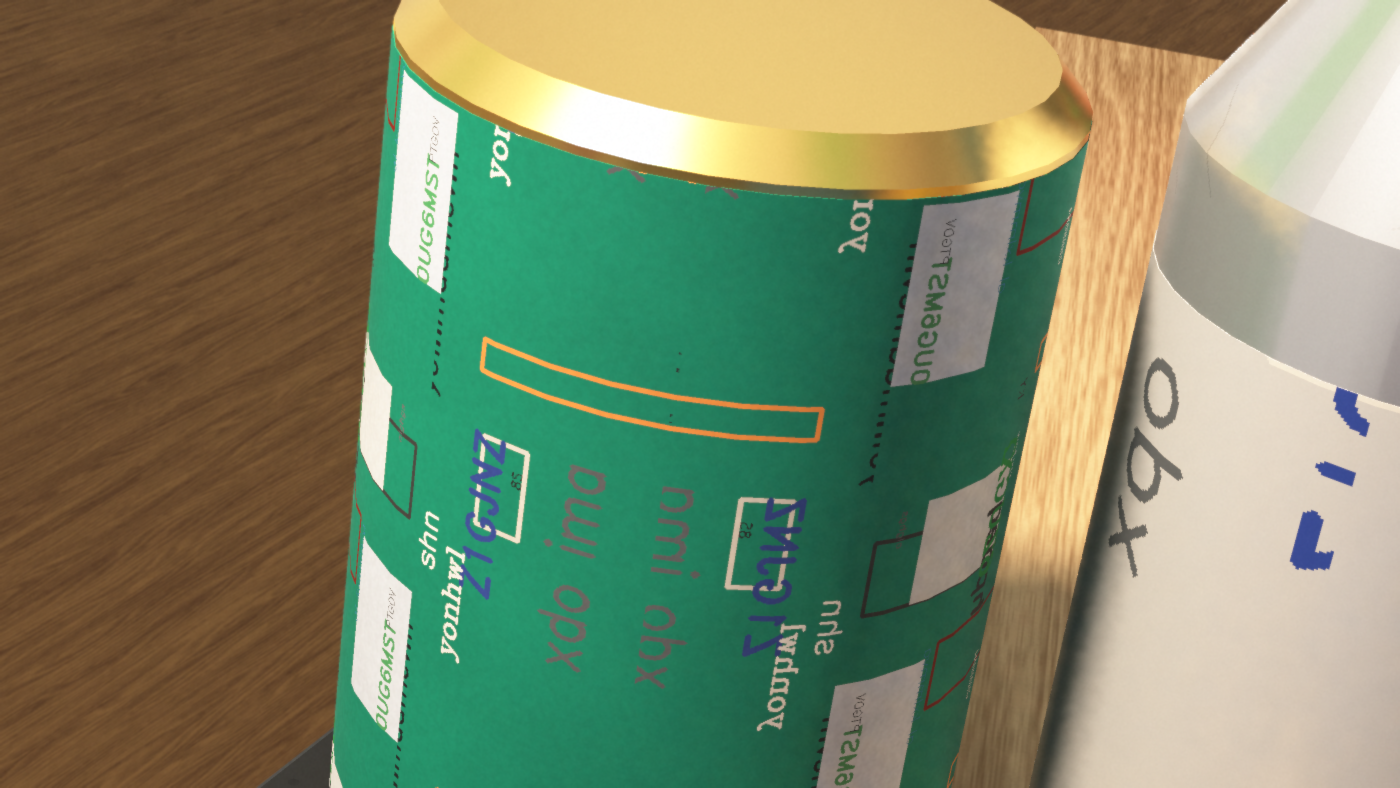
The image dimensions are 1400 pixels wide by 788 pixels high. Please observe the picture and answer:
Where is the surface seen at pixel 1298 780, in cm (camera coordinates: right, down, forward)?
(6.2, 4.0, 26.1)

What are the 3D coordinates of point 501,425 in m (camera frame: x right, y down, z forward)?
(-0.020, 0.003, 0.251)

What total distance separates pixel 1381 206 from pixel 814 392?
0.056 m

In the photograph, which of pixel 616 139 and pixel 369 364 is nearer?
pixel 616 139

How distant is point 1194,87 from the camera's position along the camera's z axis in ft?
2.078

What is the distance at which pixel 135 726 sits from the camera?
1.709 metres

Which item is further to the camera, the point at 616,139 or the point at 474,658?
the point at 474,658

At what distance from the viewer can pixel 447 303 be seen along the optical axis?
251 mm

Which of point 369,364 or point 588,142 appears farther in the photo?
point 369,364

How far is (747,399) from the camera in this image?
9.55 inches

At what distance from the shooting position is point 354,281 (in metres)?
2.412

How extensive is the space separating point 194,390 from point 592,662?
76.93 inches

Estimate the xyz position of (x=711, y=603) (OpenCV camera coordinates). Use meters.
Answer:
(0.001, 0.021, 0.253)

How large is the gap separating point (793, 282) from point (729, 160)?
0.044ft

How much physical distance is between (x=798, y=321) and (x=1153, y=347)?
0.153 ft

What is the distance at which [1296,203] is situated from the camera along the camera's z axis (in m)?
0.243

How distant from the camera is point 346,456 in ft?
6.870

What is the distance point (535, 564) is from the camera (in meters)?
0.255

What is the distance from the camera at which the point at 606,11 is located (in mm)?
260

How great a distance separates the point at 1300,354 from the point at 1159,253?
2.6 centimetres
